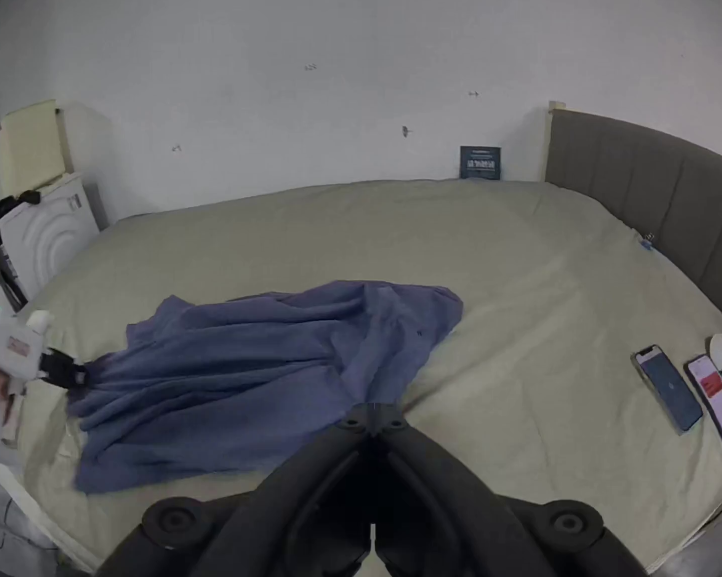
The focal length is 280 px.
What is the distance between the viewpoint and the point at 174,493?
200mm

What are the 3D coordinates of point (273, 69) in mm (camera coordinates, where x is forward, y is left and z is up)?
(830, 340, 814)

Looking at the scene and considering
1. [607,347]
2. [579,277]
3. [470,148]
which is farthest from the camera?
[470,148]

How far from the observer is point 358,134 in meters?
0.982

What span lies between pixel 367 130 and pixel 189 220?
2.399ft

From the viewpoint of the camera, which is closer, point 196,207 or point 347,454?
point 347,454

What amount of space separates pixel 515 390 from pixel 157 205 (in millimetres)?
1556

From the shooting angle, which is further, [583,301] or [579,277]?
[579,277]

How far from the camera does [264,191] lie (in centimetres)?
111.5

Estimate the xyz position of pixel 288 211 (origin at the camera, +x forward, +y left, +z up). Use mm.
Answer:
(804, 215, 225)

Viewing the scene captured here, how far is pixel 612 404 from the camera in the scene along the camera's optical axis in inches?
9.15

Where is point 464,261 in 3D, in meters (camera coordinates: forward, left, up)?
(0.494, -0.188, 0.050)

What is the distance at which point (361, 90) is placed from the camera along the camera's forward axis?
88.4 centimetres

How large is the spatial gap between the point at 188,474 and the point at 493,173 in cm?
128.6

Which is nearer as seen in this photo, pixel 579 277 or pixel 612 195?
pixel 579 277

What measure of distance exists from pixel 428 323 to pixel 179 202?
1310 millimetres

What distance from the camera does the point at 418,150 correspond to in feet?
3.310

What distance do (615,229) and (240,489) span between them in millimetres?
862

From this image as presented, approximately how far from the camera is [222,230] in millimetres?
739

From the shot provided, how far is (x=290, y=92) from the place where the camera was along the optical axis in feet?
2.901

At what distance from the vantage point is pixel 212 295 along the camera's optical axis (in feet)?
1.571

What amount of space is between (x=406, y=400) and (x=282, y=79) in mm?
1119

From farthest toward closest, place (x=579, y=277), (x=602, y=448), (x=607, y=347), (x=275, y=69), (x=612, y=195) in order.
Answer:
(x=275, y=69) → (x=612, y=195) → (x=579, y=277) → (x=607, y=347) → (x=602, y=448)
